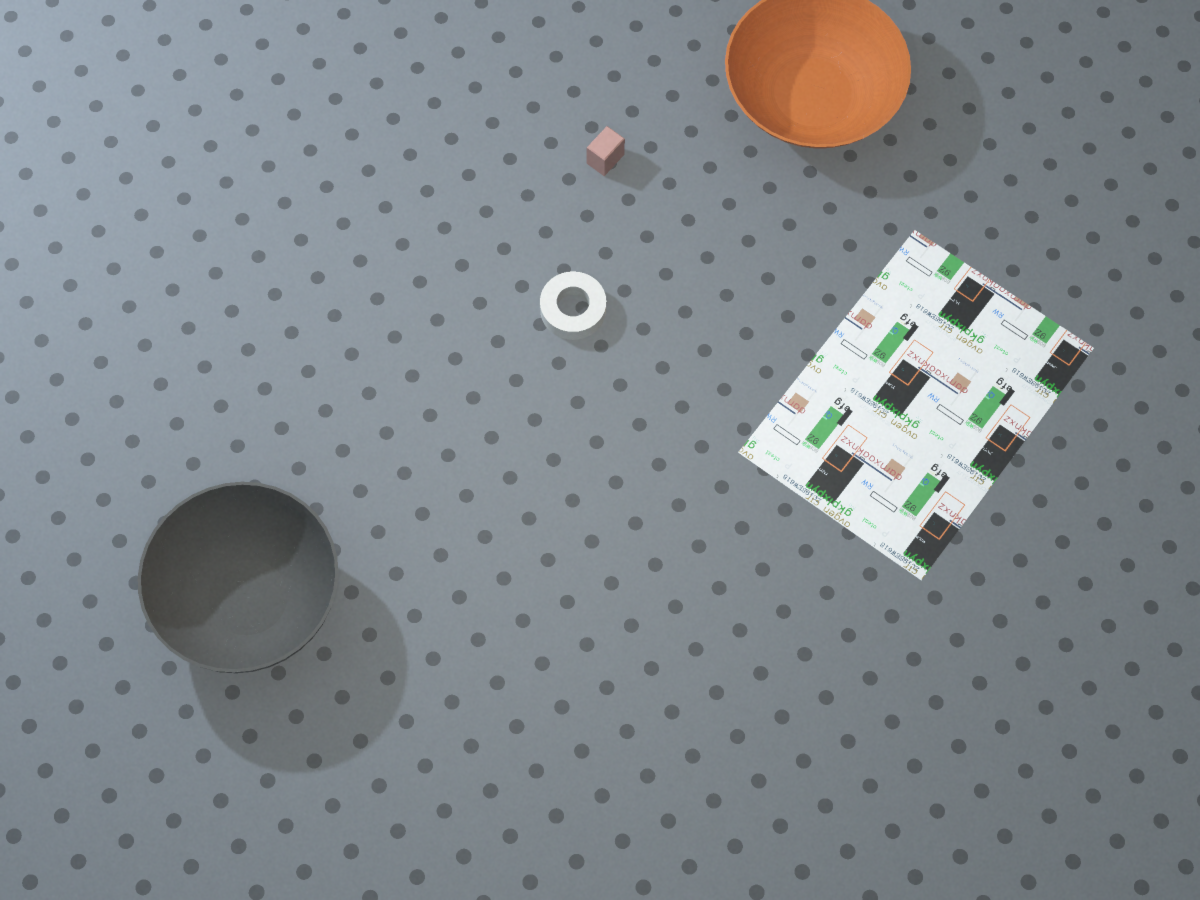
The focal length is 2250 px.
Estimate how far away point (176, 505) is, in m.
2.041
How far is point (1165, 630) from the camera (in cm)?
207.7
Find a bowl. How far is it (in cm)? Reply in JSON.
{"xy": [818, 70], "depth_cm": 228.7}
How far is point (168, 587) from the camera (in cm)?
205.6
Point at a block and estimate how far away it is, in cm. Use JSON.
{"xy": [605, 151], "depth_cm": 221.5}
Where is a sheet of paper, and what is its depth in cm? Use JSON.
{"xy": [916, 403], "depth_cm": 215.8}
